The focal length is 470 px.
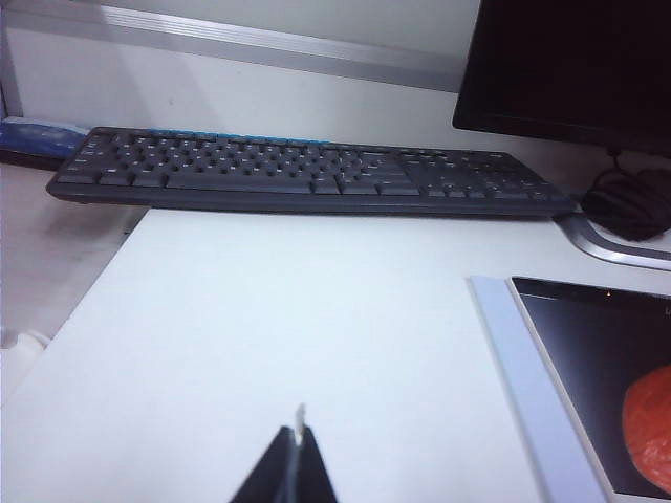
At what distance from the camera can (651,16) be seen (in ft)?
1.156

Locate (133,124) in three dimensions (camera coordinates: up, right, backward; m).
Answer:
(0.153, -0.251, -0.570)

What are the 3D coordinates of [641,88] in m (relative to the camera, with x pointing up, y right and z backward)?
(0.131, 0.236, -0.381)

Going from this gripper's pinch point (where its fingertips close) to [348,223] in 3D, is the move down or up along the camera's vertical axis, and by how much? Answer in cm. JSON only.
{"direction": "up", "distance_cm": 6.2}

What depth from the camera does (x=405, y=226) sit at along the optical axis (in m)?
0.403

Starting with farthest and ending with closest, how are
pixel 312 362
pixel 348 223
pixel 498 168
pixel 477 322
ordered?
pixel 498 168 → pixel 348 223 → pixel 477 322 → pixel 312 362

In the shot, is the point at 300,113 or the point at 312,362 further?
the point at 300,113

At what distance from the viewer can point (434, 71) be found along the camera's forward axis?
557 millimetres

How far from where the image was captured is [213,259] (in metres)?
0.320

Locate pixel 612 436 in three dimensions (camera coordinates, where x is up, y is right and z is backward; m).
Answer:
(-0.089, 0.130, -0.232)

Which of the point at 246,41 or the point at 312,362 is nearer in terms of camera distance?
the point at 312,362

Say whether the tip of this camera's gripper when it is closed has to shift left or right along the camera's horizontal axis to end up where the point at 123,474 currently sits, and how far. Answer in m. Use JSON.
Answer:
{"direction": "left", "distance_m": 0.076}

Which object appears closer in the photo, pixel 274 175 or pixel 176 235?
pixel 176 235

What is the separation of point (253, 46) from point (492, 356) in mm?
431

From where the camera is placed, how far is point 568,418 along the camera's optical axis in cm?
24.0

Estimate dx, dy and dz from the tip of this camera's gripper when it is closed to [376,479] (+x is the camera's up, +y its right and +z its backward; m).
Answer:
(-0.056, 0.023, -0.104)

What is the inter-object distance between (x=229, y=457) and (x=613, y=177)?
1.564 feet

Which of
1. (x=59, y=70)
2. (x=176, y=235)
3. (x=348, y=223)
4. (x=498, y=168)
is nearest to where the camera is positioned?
(x=176, y=235)

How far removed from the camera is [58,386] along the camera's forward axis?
216 millimetres

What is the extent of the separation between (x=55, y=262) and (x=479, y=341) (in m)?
0.323

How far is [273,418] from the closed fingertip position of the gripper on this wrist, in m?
0.130

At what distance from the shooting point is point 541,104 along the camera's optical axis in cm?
39.0

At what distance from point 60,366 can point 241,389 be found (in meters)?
0.085

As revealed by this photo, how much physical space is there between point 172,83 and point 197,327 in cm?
38.9

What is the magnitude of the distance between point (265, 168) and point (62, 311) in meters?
0.189

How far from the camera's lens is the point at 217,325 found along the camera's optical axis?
0.265 metres

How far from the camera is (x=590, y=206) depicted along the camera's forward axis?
0.461 m
